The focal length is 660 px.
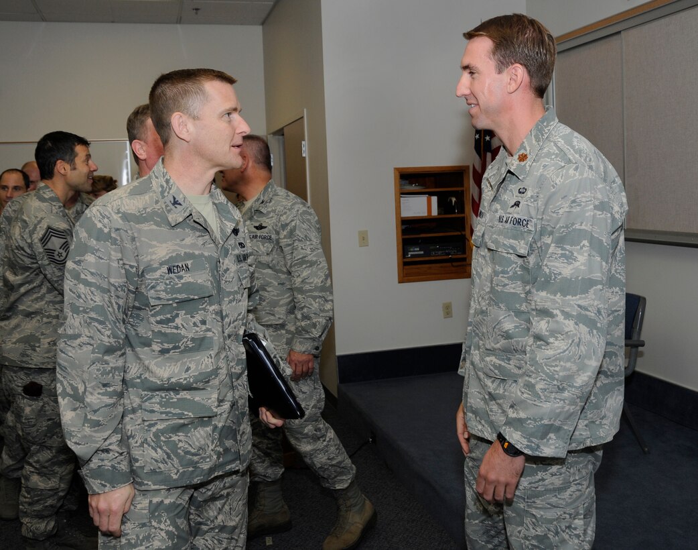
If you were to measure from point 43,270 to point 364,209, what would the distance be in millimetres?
2449

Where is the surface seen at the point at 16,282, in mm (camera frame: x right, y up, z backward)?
(-1470, -34, -2906)

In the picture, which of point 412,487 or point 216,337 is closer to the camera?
point 216,337

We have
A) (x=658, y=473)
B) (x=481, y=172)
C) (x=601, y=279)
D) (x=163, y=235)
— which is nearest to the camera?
(x=601, y=279)

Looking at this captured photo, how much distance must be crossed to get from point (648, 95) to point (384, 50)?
1.86 metres

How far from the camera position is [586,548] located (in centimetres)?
154

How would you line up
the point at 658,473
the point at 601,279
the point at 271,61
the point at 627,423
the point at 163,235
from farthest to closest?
the point at 271,61 > the point at 627,423 > the point at 658,473 > the point at 163,235 > the point at 601,279

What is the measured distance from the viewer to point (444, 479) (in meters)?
2.98

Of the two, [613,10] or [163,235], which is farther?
[613,10]

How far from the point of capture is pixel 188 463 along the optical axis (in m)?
1.64

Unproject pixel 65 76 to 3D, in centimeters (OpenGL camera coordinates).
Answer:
(-273, 191, -634)

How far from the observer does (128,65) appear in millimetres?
6453

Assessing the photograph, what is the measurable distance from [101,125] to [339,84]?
2.94 metres

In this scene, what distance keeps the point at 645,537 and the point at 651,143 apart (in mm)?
2191

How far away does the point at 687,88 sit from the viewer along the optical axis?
133 inches

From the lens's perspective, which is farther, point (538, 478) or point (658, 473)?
point (658, 473)

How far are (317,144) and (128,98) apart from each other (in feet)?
8.52

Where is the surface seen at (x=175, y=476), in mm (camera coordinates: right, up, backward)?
(-429, -497, -1622)

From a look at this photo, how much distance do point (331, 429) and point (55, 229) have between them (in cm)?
147

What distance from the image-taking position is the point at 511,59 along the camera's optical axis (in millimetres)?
1556

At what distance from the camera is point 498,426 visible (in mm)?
1583

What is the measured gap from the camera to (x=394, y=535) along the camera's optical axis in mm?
2902

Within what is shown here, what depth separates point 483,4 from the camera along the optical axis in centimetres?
488
